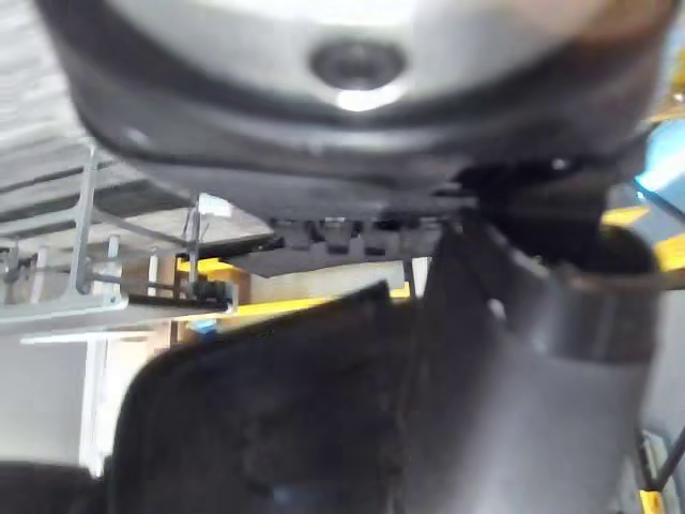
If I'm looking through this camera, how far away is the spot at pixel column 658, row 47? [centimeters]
4.0 centimeters
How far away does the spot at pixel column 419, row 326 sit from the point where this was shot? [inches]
2.6 inches
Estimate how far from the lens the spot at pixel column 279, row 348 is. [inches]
3.5 inches
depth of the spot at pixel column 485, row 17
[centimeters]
3.9 centimeters
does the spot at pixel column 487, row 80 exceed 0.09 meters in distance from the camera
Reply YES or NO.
NO
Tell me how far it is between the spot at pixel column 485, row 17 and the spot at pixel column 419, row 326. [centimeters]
5.0 centimeters
